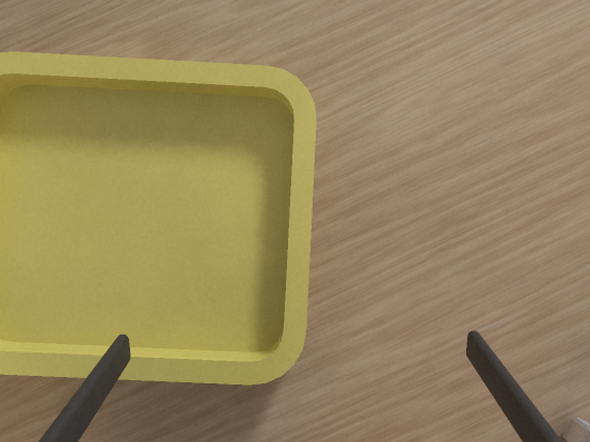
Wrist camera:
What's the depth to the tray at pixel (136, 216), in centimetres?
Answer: 16.0 centimeters
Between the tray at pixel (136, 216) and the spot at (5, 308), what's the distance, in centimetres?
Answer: 5.5 centimeters
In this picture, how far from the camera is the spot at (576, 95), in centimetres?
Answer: 16.4 centimeters
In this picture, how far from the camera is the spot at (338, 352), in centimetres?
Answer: 16.2 centimeters
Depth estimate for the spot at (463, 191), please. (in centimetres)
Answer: 16.3 centimeters
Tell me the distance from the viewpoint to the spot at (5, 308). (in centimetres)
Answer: 15.9 centimeters
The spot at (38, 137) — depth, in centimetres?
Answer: 16.1 centimeters
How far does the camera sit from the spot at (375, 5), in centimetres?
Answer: 16.4 centimeters
